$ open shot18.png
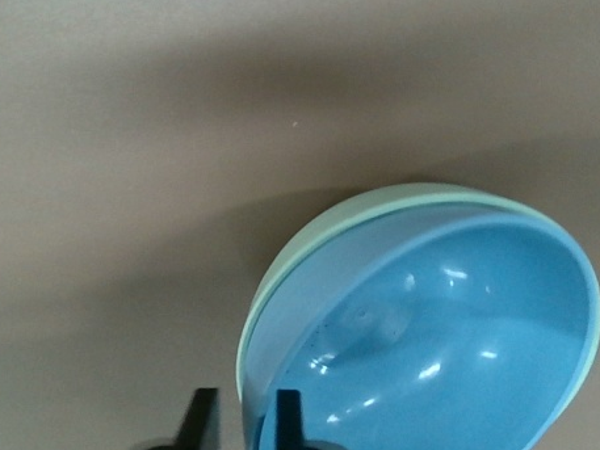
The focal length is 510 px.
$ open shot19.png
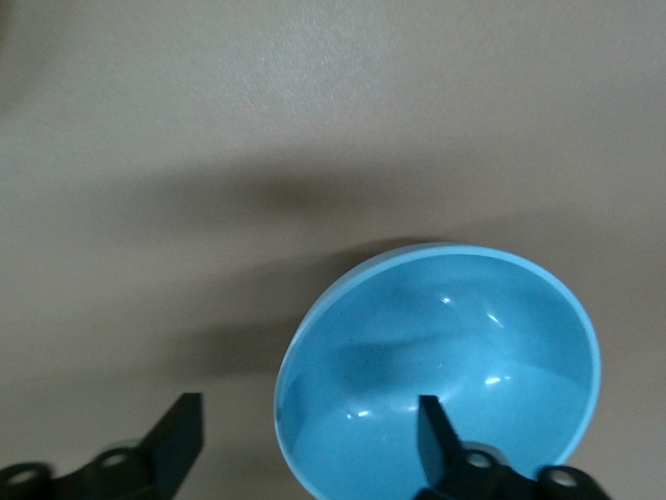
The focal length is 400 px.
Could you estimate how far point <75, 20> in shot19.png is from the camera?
~15.6 centimetres
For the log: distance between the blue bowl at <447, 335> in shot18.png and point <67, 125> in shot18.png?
~17.2 centimetres
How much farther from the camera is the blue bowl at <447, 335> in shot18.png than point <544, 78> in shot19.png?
3.2 centimetres
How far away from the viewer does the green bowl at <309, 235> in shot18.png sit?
~19.1 centimetres
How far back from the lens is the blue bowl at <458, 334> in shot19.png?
~19.7 centimetres
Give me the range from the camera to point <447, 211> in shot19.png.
~19.3 centimetres
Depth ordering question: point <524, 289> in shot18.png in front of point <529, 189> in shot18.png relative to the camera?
yes
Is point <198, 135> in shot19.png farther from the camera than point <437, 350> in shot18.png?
no
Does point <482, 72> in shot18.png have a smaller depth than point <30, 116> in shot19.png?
no
